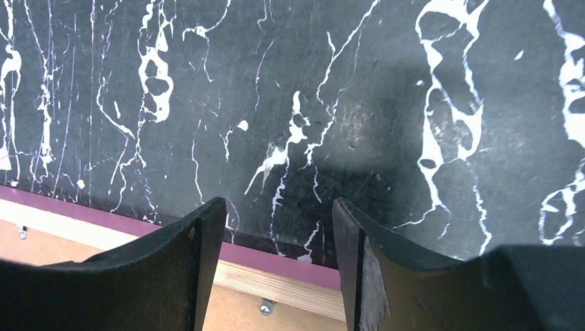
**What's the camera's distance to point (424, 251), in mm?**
From the viewpoint of this photo, point (424, 251) is 80 millimeters away.

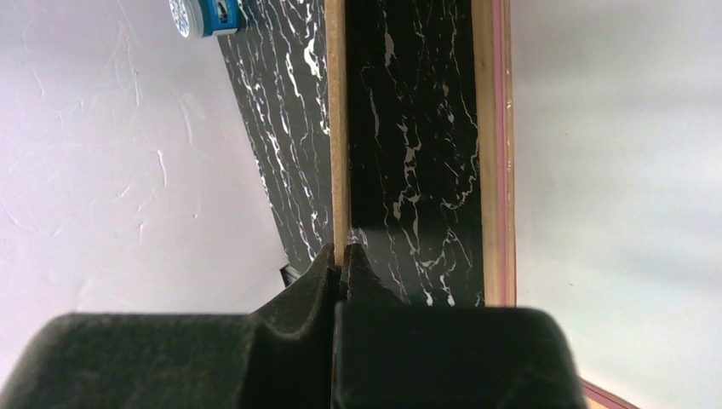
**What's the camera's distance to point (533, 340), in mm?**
From the viewpoint of this photo, point (533, 340) is 32 millimeters away.

